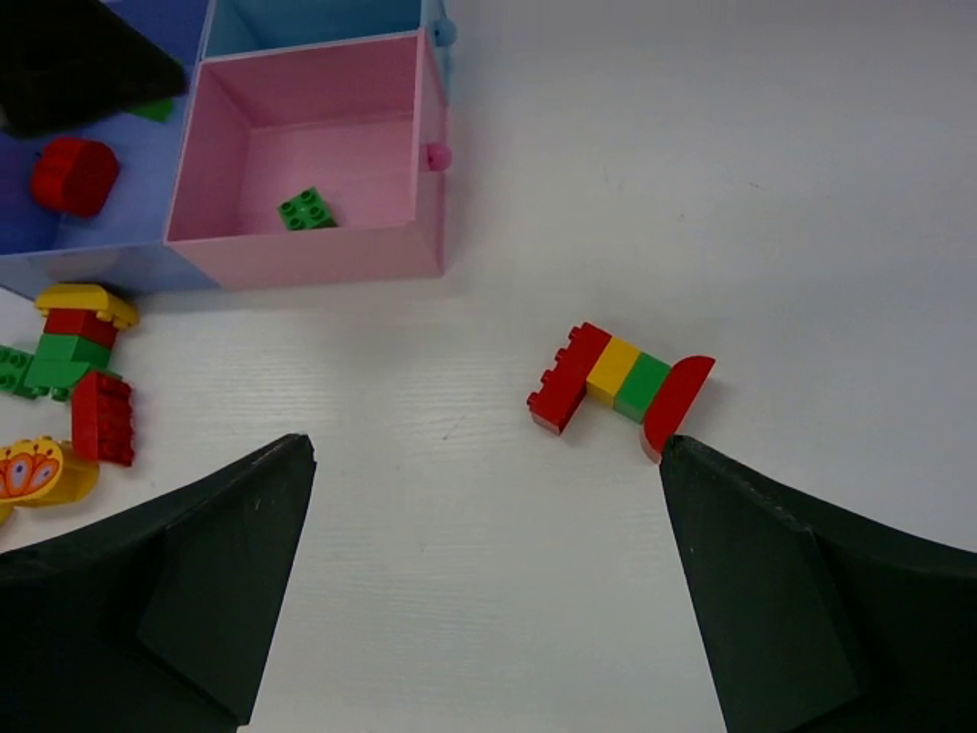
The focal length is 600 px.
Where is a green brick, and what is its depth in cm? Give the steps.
Location: (643, 382)
Edge pixels: (625, 414), (655, 359)
Span in pixels = √((655 − 625)² + (414 − 359)²) = 63 px
True span ≈ 3.6 cm
Depth = focal length × true span / span in pixels = 600 × 3.6 / 63 = 34.3 cm
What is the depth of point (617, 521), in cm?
34.7
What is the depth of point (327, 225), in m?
0.43
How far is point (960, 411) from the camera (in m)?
0.34
